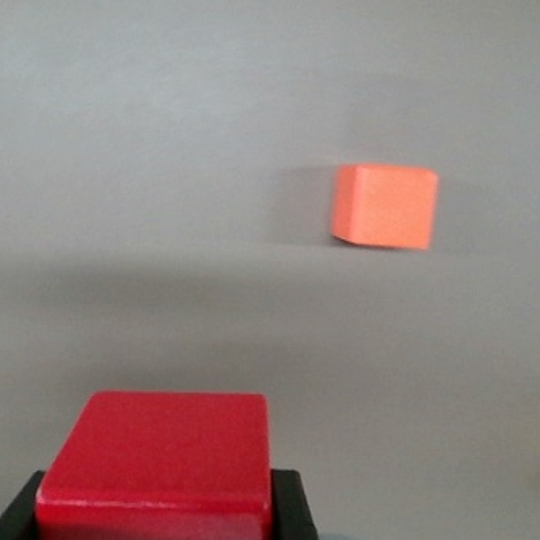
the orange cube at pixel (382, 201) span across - 0.063 m
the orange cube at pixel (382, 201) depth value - 0.385 m
